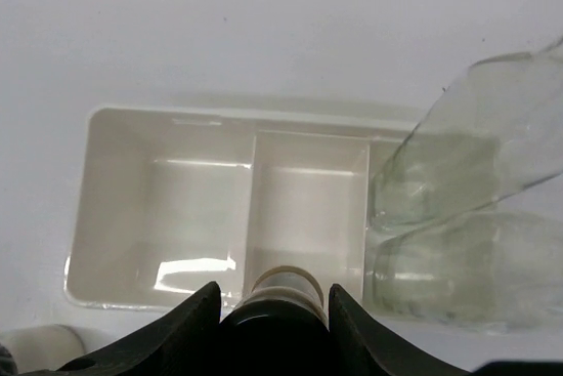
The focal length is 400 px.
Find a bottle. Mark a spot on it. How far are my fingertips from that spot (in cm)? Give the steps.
Where the fingertips would meet: pixel (273, 292), depth ≈ 14.9 cm
Bottle: pixel (511, 125), depth ≈ 16.7 cm
Forward = object depth − fingertip depth = 16.7 − 14.9 = 1.8 cm
Right of the fingertips ≈ 9.9 cm
Down from the fingertips ≈ -6.7 cm
Straight-line distance = √(forward² + right² + down²) = √(1.8² + 9.9² + (-6.7)²) = 12.1 cm
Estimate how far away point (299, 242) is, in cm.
35.9
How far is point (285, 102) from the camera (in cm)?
37.9
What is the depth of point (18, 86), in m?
0.381
